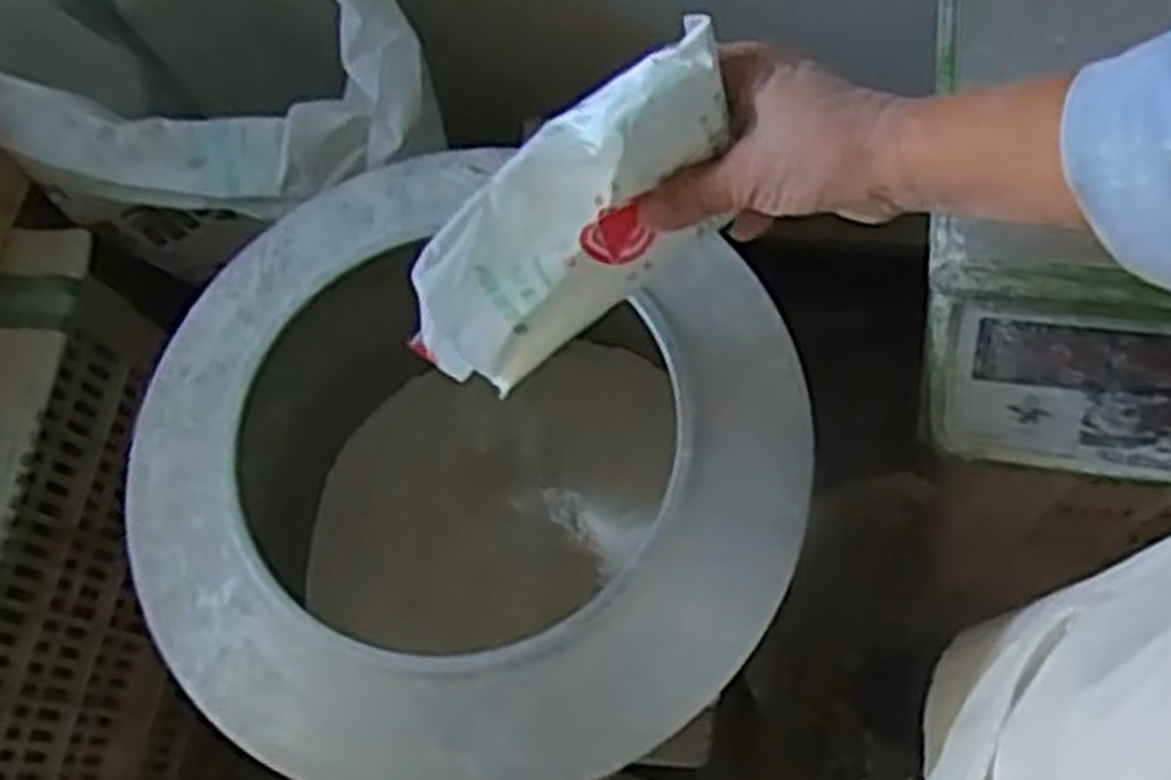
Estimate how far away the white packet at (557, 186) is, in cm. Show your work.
Endpoints: (425, 360), (724, 81)
Physical span ≈ 17.7 cm
Span in the image = √((724 − 425)² + (360 − 81)²) = 409 px
Focal length ≈ 1150 px
Depth = focal length × physical span / span in the image = 1150 × 17.7 / 409 = 49.8 cm
